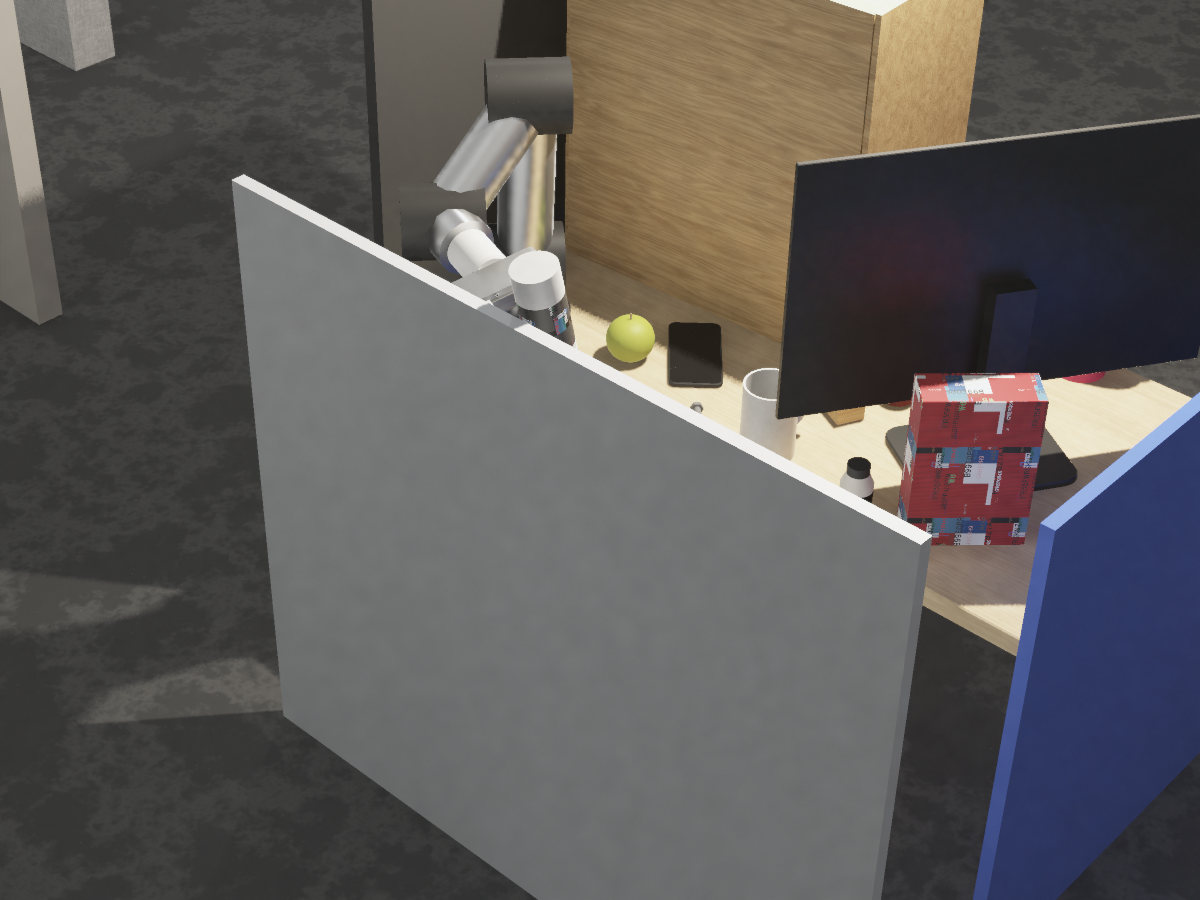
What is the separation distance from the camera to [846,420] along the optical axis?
2.879m

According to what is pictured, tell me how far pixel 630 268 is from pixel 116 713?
1.043 metres

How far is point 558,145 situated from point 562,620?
92.1 centimetres

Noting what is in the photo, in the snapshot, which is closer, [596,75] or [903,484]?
[903,484]

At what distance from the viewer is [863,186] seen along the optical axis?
2.511 meters

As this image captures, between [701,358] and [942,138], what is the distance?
0.451 meters

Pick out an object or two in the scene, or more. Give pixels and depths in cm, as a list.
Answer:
- phone (695, 355): 299.4 cm
- monitor (991, 266): 263.3 cm

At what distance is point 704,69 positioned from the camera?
289.1 centimetres

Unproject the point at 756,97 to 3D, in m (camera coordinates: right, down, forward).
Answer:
(0.210, -0.473, 2.855)

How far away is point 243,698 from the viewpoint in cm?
330.0

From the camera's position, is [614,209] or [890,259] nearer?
[890,259]

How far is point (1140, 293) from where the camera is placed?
272.4 centimetres

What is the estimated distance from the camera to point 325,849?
3.051m

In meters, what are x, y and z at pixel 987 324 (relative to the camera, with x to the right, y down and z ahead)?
(0.486, -0.157, 2.668)

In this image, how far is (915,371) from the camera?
8.857 ft

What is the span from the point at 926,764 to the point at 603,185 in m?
0.995

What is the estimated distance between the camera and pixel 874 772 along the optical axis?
235.0 centimetres

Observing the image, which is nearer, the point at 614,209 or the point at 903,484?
the point at 903,484
